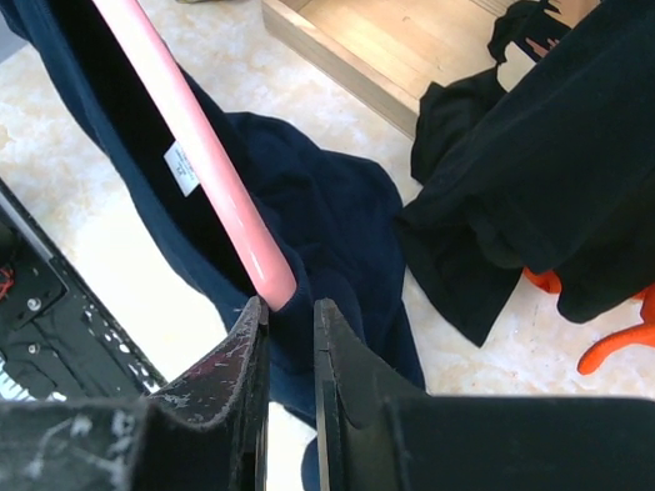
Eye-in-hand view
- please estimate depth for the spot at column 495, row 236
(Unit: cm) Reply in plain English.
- The depth of the spot at column 495, row 236 is 35.5cm.
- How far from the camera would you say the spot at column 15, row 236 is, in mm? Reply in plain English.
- The distance from the camera to the spot at column 15, row 236 is 559mm.
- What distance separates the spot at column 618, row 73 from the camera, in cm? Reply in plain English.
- The spot at column 618, row 73 has a depth from the camera of 18.9cm.
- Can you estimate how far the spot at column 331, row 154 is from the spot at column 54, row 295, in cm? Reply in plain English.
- The 3D distance between the spot at column 54, row 295 and the spot at column 331, row 154 comes to 35.9cm.
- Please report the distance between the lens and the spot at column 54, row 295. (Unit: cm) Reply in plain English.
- The camera is separated from the spot at column 54, row 295 by 54.2cm.
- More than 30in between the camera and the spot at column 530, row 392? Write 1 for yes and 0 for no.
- 0
